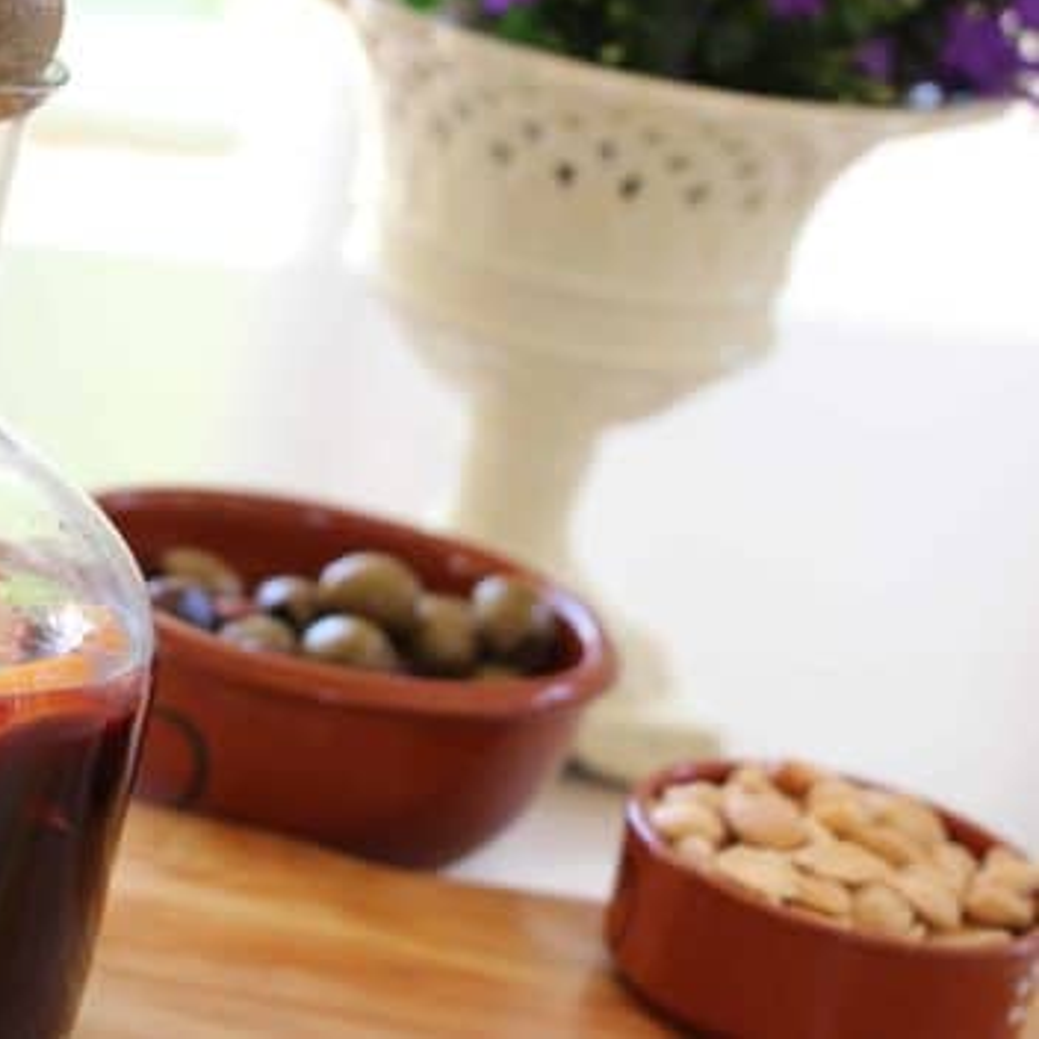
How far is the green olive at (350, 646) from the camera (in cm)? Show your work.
Endpoints: (300, 639), (399, 659)
Actual size ≈ 2.8 cm
Size in pixels = sqrt((399 - 300)^2 + (659 - 639)^2) = 101 px
Focal length ≈ 5170 px
Distance = focal length * actual size / size in pixels = 5170 * 2.8 / 101 = 143.3 cm
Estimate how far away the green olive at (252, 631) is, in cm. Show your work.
Endpoints: (219, 630), (296, 637)
Actual size ≈ 2.2 cm
Size in pixels = sqrt((296 - 219)^2 + (637 - 630)^2) = 77 px
Distance = focal length * actual size / size in pixels = 5170 * 2.2 / 77 = 147.7 cm
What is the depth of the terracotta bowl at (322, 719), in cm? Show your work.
Endpoints: (112, 523), (616, 655)
Actual size ≈ 14.3 cm
Size in pixels = sqrt((616 - 112)^2 + (655 - 523)^2) = 521 px
Distance = focal length * actual size / size in pixels = 5170 * 14.3 / 521 = 141.9 cm
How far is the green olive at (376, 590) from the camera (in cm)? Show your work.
Endpoints: (321, 572), (417, 604)
Actual size ≈ 2.9 cm
Size in pixels = sqrt((417 - 321)^2 + (604 - 572)^2) = 101 px
Distance = focal length * actual size / size in pixels = 5170 * 2.9 / 101 = 148.4 cm
